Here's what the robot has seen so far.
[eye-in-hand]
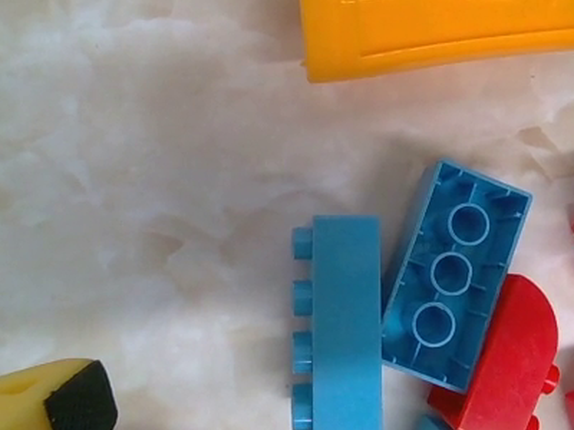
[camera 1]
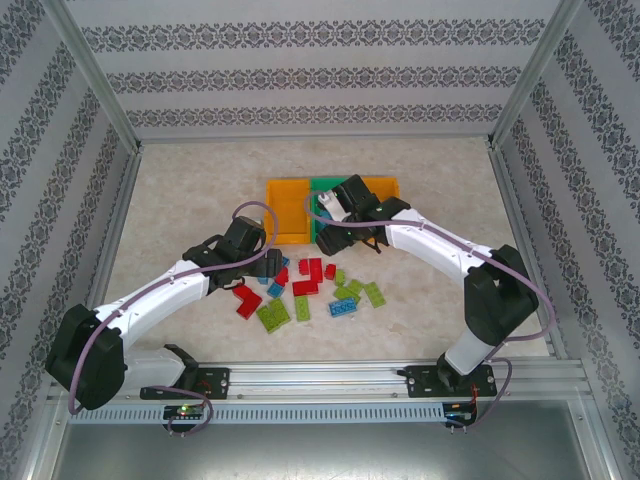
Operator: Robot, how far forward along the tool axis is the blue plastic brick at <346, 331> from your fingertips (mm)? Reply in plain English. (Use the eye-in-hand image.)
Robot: For the fingertips to be even with the blue plastic brick at <346, 331>, the arm must advance 52 millimeters.
